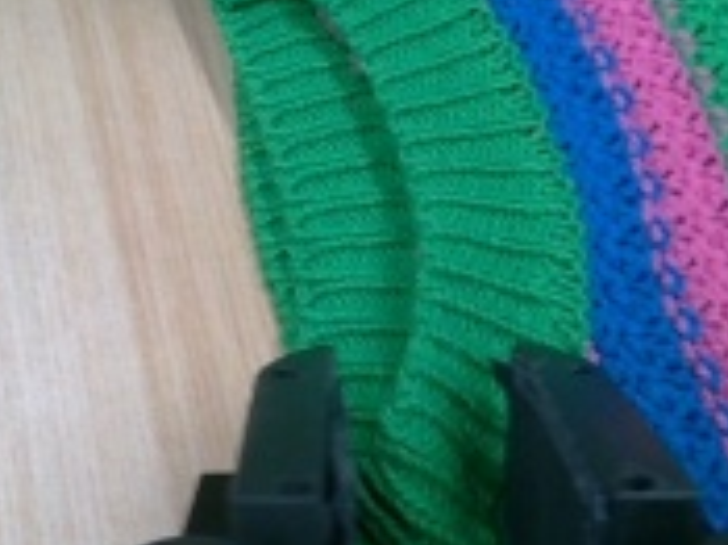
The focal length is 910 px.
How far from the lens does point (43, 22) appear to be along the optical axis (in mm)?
156

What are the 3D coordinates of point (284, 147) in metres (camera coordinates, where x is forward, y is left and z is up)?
(0.138, 0.012, 0.018)

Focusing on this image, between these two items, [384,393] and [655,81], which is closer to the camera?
[384,393]

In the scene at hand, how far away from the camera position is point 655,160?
0.131 m

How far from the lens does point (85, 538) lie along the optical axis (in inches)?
4.52

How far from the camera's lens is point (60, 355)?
0.127 m

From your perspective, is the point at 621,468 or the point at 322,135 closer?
the point at 621,468

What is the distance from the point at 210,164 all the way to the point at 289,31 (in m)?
0.026

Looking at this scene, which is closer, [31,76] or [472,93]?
[472,93]

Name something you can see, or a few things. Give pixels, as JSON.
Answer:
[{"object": "bunched ribbed band", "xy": [368, 172]}]

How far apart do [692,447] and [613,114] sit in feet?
0.164

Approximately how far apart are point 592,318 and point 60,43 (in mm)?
101

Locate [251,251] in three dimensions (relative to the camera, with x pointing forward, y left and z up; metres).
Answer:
(0.137, 0.017, 0.003)

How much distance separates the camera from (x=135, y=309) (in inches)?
5.16

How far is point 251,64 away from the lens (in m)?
0.150

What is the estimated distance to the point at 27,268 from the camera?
0.134 meters

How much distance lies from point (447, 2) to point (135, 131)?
53mm

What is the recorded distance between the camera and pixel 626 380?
102 millimetres
